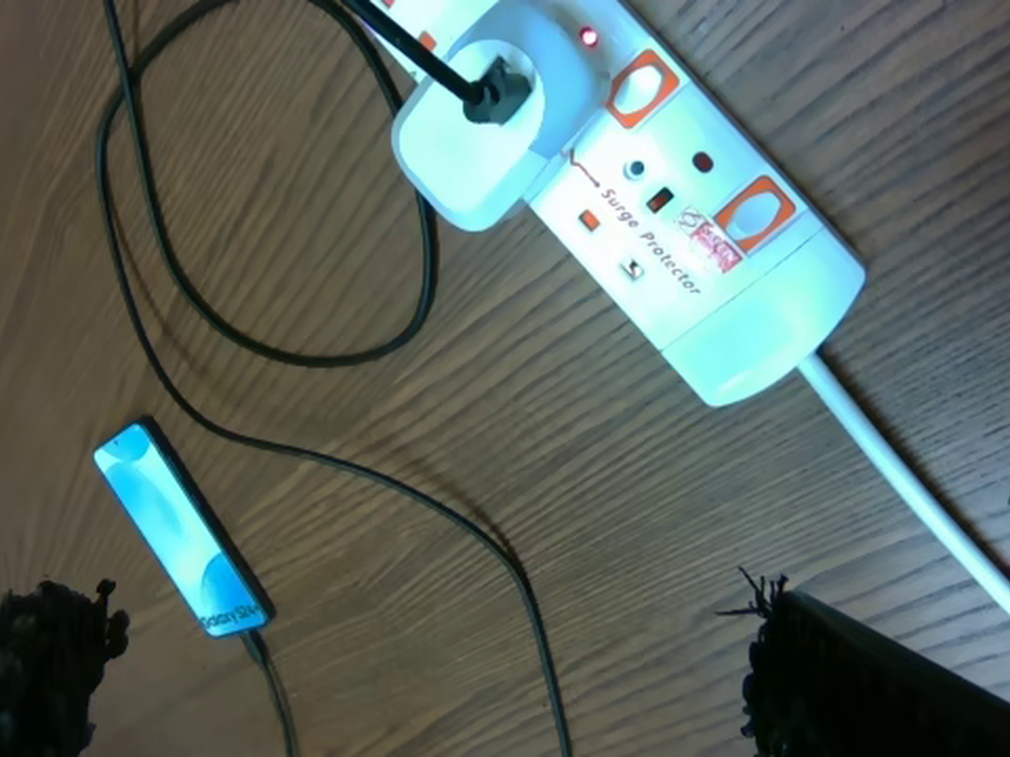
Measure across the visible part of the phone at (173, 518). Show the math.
True size: about 15.8 cm
Edge pixels: (118, 431), (246, 631)
Size in the image = sqrt((246 - 118)^2 + (631 - 431)^2) = 237 px
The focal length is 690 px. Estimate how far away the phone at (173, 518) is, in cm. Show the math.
Depth = focal length * true size / size in the image = 690 * 15.8 / 237 = 46.0 cm
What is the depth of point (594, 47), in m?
0.22
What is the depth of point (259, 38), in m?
0.30
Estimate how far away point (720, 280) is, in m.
0.22
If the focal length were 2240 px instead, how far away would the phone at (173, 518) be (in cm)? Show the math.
Depth = focal length * true size / size in the image = 2240 * 15.8 / 237 = 149.3 cm
